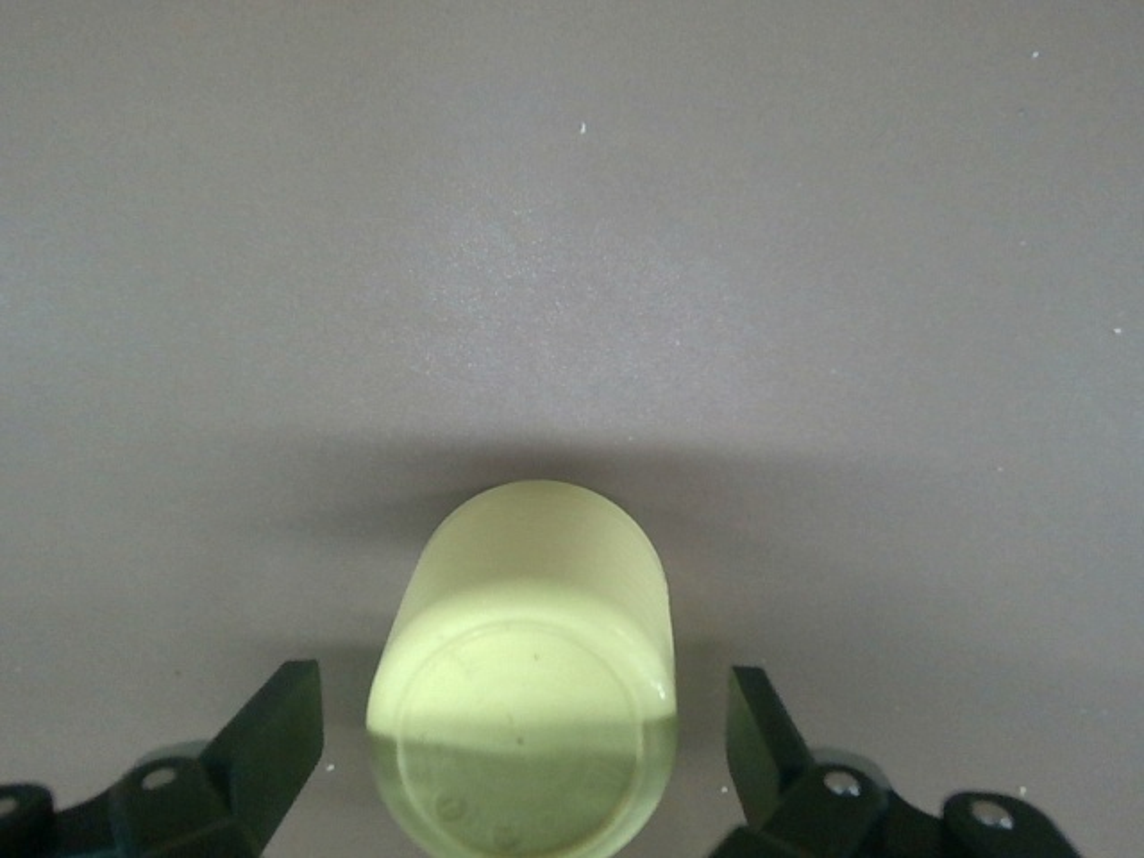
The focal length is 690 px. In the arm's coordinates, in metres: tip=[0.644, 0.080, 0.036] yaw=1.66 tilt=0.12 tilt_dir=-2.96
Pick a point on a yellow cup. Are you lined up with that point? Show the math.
Yellow cup: pixel (522, 714)
Where the gripper would land: (531, 683)
Gap right in the image ≈ 0.002 m
Gap up in the image ≈ 0.011 m (measured in the arm's xy plane; from this camera angle, the point appears below the landing spot)
Image right, in the arm's axes = (cos(yaw), sin(yaw)) = (cos(1.66), sin(1.66)) = (-0.089, 0.996)
Image up, in the arm's axes = (-sin(yaw), cos(yaw)) = (-0.996, -0.089)
Move = gap right × image right + gap up × image up = 0.002 × (-0.089, 0.996) + 0.011 × (-0.996, -0.089) = (-0.011, 0.001) m
Goal = tip + move = (0.644, 0.080) + (-0.011, 0.001) = (0.633, 0.081) m
Length of the move = √((-0.011)² + 0.001²) = 0.011 m
Lined up (within 0.02 m)? 0.011 < 0.02, so yes
